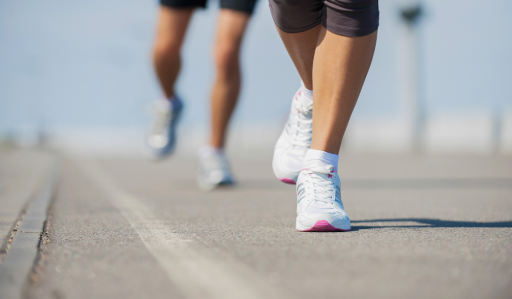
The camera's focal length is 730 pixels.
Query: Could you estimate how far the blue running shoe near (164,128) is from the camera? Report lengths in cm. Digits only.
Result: 238
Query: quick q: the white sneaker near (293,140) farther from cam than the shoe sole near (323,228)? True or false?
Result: true
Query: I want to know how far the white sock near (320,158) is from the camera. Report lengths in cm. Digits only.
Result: 138
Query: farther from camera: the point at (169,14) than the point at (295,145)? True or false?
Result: true
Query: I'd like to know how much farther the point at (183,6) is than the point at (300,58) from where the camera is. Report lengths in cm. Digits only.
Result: 79
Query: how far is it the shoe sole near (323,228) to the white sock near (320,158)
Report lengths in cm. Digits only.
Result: 14
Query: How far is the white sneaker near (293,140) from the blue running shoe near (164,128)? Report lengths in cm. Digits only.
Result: 89
